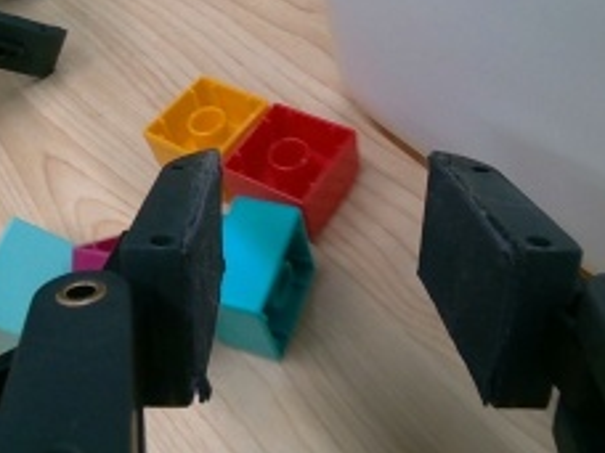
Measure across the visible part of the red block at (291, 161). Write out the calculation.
Physical size ≈ 3.5 cm
Edges: (247, 138), (345, 190)
Size in pixels = √((345 − 247)² + (190 − 138)²) = 111 px
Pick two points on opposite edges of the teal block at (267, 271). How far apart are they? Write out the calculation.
Physical size ≈ 4.1 cm
Edges: (263, 355), (271, 202)
Size in pixels = √((271 − 263)² + (355 − 202)²) = 153 px
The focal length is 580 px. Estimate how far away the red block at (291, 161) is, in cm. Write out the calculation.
Depth = focal length × physical size / size in pixels = 580 × 3.5 / 111 = 18.3 cm
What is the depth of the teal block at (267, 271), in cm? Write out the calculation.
Depth = focal length × physical size / size in pixels = 580 × 4.1 / 153 = 15.5 cm
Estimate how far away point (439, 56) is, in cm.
14.4
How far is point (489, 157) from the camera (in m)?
0.15
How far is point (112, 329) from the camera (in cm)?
6.4
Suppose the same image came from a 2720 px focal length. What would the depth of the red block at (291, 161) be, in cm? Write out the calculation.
Depth = focal length × physical size / size in pixels = 2720 × 3.5 / 111 = 85.8 cm
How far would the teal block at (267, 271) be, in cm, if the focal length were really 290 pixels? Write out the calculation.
Depth = focal length × physical size / size in pixels = 290 × 4.1 / 153 = 7.8 cm
